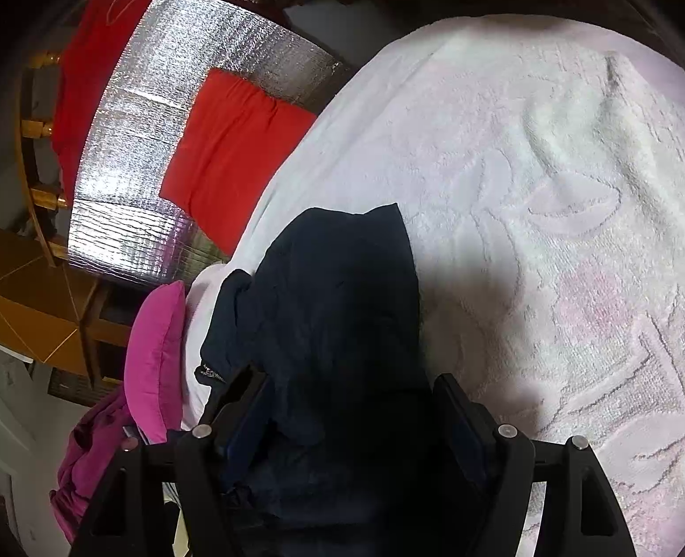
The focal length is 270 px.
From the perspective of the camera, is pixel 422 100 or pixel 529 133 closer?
pixel 529 133

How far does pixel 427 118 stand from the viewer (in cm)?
20.6

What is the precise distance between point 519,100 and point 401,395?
0.21 metres

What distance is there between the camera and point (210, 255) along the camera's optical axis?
0.90 metres

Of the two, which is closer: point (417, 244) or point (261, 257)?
point (417, 244)

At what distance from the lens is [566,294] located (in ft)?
0.31

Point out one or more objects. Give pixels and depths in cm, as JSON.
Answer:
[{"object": "white bed cover", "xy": [545, 214], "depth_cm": 11.1}]

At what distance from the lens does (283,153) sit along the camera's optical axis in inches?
20.81

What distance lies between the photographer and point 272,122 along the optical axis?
518 mm

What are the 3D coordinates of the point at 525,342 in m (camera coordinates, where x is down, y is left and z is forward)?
(0.029, -0.088, 0.106)

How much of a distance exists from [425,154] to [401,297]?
0.12 meters

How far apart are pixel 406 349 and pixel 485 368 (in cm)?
4.3

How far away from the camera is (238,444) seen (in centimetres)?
6.8

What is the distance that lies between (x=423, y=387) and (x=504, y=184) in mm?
124

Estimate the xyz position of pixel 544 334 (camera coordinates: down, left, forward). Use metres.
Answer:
(0.024, -0.095, 0.100)

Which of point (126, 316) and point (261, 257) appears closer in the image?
point (261, 257)

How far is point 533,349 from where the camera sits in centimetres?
10.3

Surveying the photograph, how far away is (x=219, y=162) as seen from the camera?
56.9 cm
